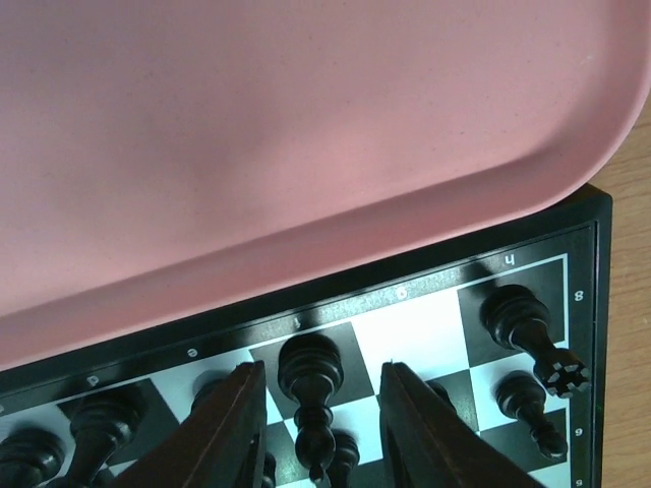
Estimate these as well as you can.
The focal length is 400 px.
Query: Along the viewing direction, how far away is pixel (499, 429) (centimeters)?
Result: It's about 14.1 centimeters away.
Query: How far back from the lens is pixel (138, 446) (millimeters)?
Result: That's 131 millimeters.
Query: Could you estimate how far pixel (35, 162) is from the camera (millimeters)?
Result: It's 104 millimeters away.
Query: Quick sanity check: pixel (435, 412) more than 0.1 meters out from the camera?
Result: nope
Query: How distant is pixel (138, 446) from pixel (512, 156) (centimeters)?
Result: I get 14.9 centimeters.
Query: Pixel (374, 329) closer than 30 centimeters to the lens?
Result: yep
